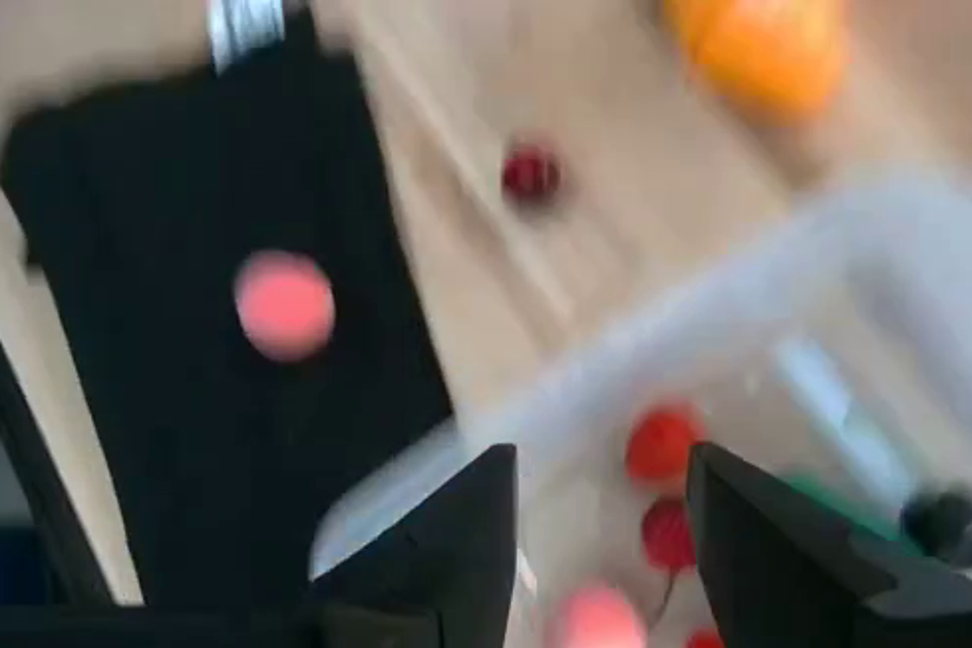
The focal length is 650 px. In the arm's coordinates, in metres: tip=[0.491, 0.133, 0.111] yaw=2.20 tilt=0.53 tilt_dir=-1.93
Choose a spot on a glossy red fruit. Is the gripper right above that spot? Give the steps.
Glossy red fruit: at (666, 533)
Spot straight below the gripper: (686, 441)
Error right in the image ≈ -0.005 m
Error up in the image ≈ -0.029 m
Image right, in the arm's axes = (cos(yaw), sin(yaw)) = (cos(2.20), sin(2.20)) = (-0.589, 0.808)
Image up, in the arm's axes = (-sin(yaw), cos(yaw)) = (-0.808, -0.589)
Move = error right · image right + error up · image up = -0.005 · (-0.589, 0.808) + (-0.029) · (-0.808, -0.589) = (0.026, 0.013) m
Goal = tip + move = (0.491, 0.133) + (0.026, 0.013) = (0.517, 0.146) m
Distance to move = √(0.026² + 0.013²) = 0.029 m
Lined up (within 0.02 m)? 0.029 ≥ 0.02, so no
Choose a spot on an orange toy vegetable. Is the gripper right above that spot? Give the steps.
Orange toy vegetable: at (764, 46)
Spot straight below the gripper: (686, 441)
Error right in the image ≈ 0.028 m
Error up in the image ≈ 0.124 m
Image right, in the arm's axes = (cos(yaw), sin(yaw)) = (cos(2.20), sin(2.20)) = (-0.589, 0.808)
Image up, in the arm's axes = (-sin(yaw), cos(yaw)) = (-0.808, -0.589)
Move = error right · image right + error up · image up = 0.028 · (-0.589, 0.808) + 0.124 · (-0.808, -0.589) = (-0.117, -0.050) m
Goal = tip + move = (0.491, 0.133) + (-0.117, -0.050) = (0.374, 0.083) m
Distance to move = √((-0.117)² + (-0.050)²) = 0.127 m
Lined up (within 0.02 m)? 0.127 ≥ 0.02, so no
